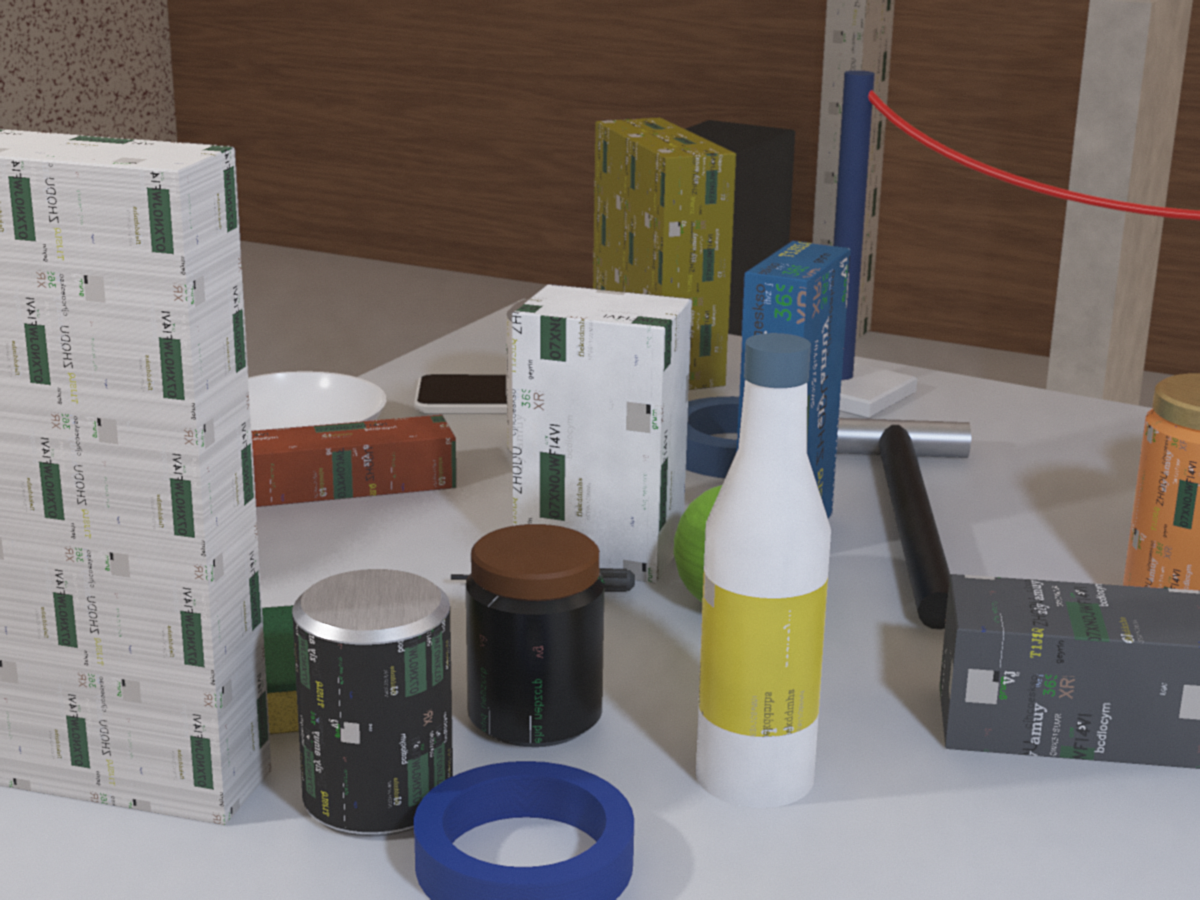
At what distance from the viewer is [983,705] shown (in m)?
0.920

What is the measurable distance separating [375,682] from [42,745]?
0.182 m

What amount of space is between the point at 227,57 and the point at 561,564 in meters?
4.005

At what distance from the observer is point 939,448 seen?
51.58 inches

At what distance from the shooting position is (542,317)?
3.520 ft

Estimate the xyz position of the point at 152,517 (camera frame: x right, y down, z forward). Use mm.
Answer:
(-202, 31, 804)

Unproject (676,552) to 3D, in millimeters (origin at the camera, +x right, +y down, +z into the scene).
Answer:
(46, 61, 1063)

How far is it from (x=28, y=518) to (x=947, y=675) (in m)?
0.474

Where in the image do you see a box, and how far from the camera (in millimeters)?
(667, 227), 1396 millimeters

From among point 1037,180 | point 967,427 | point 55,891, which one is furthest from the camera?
point 1037,180

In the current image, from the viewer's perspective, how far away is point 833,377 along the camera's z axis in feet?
3.820

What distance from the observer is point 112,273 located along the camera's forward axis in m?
0.765

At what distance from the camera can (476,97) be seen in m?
4.368

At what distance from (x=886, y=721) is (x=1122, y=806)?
0.133 meters

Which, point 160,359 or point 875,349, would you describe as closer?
point 160,359

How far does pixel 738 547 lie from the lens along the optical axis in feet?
2.728

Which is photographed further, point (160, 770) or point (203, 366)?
point (160, 770)

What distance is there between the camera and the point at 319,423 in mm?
1358
